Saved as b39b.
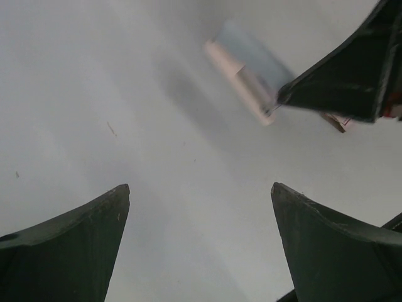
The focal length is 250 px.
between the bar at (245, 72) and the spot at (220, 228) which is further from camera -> The spot at (220, 228)
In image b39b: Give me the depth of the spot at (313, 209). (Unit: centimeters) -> Around 9.9 cm
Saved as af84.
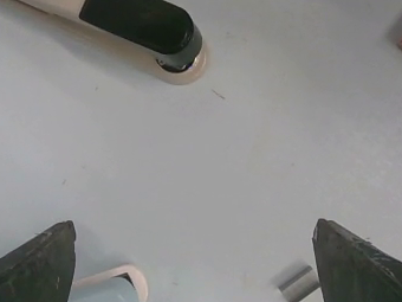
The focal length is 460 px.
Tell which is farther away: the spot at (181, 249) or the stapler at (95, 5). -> The spot at (181, 249)
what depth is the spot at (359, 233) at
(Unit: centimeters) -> Around 29.3 cm
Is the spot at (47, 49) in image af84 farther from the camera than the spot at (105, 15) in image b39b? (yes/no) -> No
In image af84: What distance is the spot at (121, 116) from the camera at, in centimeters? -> Around 29.4 cm
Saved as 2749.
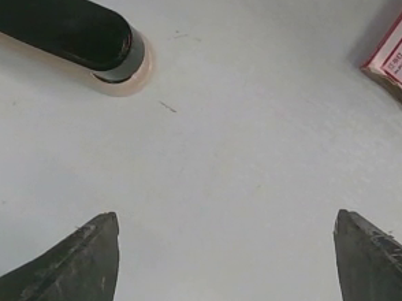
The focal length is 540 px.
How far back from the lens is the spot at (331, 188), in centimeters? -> Around 29.3 cm
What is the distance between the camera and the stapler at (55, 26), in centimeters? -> Around 24.1 cm
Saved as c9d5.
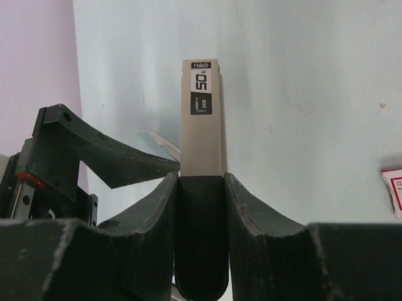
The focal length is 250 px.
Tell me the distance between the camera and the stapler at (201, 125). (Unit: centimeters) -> Around 13.3 cm
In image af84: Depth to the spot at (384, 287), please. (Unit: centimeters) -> Around 9.3 cm
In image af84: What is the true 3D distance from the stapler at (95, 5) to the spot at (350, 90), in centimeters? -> Around 16.3 cm
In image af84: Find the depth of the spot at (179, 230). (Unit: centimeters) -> Around 29.3 cm
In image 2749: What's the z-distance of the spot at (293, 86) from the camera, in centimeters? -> Around 29.0 cm
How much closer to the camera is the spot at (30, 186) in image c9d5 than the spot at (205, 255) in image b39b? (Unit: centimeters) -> 16.6 cm
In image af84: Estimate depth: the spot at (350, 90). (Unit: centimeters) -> Around 29.2 cm
